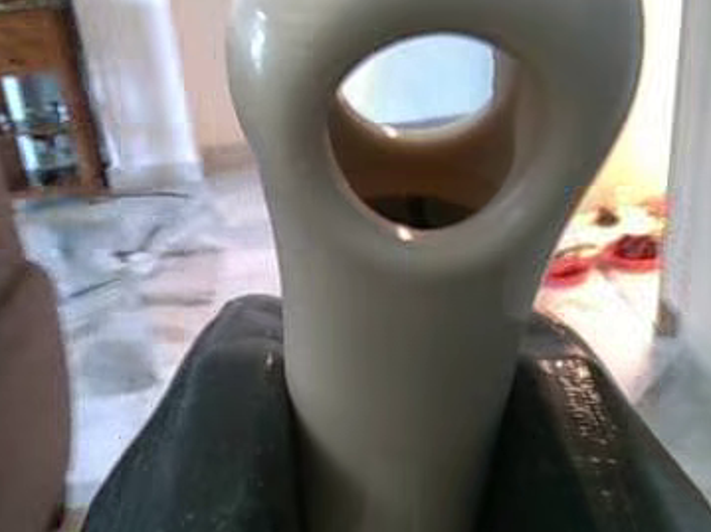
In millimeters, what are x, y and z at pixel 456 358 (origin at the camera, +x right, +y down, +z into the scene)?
(8, 7, 64)

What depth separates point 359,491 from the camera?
2.81 inches

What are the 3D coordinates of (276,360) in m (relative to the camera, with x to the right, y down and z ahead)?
(-0.007, 0.009, 0.073)

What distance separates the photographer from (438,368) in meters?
0.064

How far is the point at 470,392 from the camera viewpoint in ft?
0.218

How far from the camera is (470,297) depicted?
0.201 feet

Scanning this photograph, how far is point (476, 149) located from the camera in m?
0.070

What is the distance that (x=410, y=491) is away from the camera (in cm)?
7.2

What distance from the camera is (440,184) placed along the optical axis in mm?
72

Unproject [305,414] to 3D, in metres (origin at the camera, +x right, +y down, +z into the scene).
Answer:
(-0.004, 0.013, 0.070)

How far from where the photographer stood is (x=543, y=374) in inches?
3.01

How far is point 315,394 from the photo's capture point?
2.70 inches
